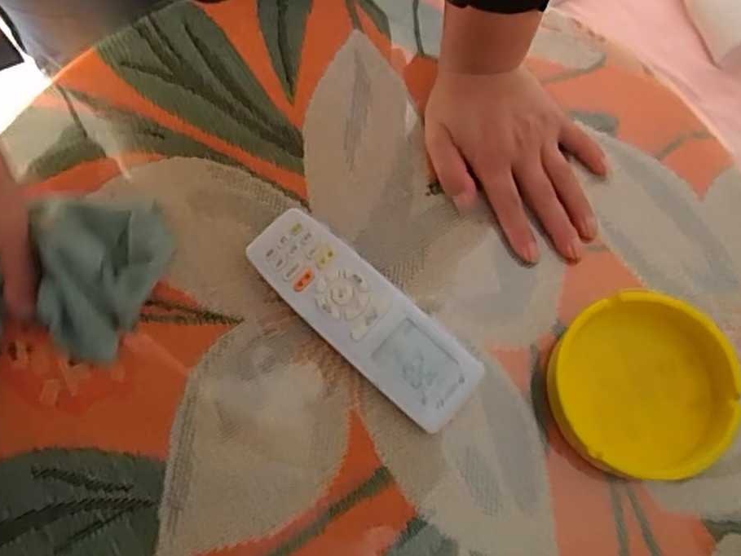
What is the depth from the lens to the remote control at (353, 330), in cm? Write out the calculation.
Edges: (265, 228), (462, 406)
Real size across the view ~ 16.3 cm
Size in pixels = sqrt((462 - 265)**2 + (406 - 228)**2) = 266 px
Focal length ~ 630 px
Distance from the camera = focal length * real size / size in pixels = 630 * 16.3 / 266 = 38.6 cm
